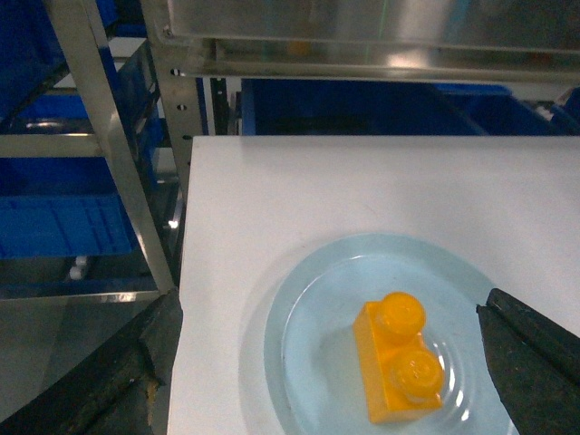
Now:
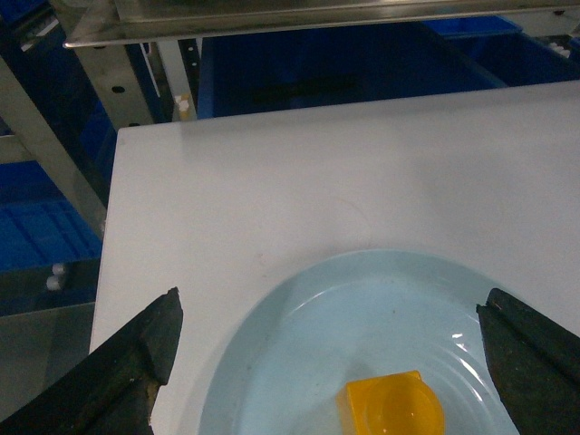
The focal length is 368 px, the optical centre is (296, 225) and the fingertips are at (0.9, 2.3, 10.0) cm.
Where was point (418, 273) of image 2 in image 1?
[414, 253]
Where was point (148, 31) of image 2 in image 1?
[239, 70]
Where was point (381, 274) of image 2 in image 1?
[387, 251]
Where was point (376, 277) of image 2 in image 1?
[383, 253]
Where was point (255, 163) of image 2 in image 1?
[296, 170]
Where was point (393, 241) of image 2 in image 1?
[396, 232]
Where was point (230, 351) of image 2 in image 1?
[283, 289]
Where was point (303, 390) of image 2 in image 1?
[330, 320]
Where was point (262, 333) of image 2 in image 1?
[302, 282]
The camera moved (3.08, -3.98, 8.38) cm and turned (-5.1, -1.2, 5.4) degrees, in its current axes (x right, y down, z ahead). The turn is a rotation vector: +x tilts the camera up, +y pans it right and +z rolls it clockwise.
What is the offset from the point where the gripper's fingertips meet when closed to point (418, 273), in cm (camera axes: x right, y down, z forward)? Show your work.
Same point in image 1: (414, 253)
Lens distortion: small
Corrected for the turn = (414, 253) rotated by (5.1, 1.2, -5.4) degrees = (423, 209)
Parallax in y = 209 − 273 = -64 px
Pixels from centre = 209 − 225 = -16 px
Depth = (focal length × move down − pixels from centre × move ahead) ÷ parallax = (368 × (-3.98) − (-16) × 8.38) ÷ (-64) = (-1464.64 − (-134.08)) ÷ (-64) = -1330.56 ÷ (-64) = 20.8 cm
Right of the camera = (x − centre x) × depth ÷ focal length = (418 − 296) × 20.8 ÷ 368 = 6.9 cm
Down from the camera = (y − centre y) × depth ÷ focal length = (273 − 225) × 20.8 ÷ 368 = 2.7 cm
Offset = (right, down, depth) − fingertips = (6.9, 2.7, 20.8) − (0.9, 2.3, 10.0) = (6.0, 0.4, 10.8) cm
Is that point where the fingertips would close? no
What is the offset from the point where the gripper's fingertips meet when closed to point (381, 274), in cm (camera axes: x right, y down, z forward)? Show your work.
Same point in image 1: (387, 251)
Lens distortion: small
Corrected for the turn = (387, 251) rotated by (5.1, 1.2, -5.4) degrees = (396, 209)
Parallax in y = 209 − 274 = -65 px
Pixels from centre = 209 − 225 = -16 px
Depth = (focal length × move down − pixels from centre × move ahead) ÷ parallax = (368 × (-3.98) − (-16) × 8.38) ÷ (-65) = (-1464.64 − (-134.08)) ÷ (-65) = -1330.56 ÷ (-65) = 20.5 cm
Right of the camera = (x − centre x) × depth ÷ focal length = (381 − 296) × 20.5 ÷ 368 = 4.7 cm
Down from the camera = (y − centre y) × depth ÷ focal length = (274 − 225) × 20.5 ÷ 368 = 2.7 cm
Offset = (right, down, depth) − fingertips = (4.7, 2.7, 20.5) − (0.9, 2.3, 10.0) = (3.8, 0.4, 10.5) cm
Is that point where the fingertips would close? no
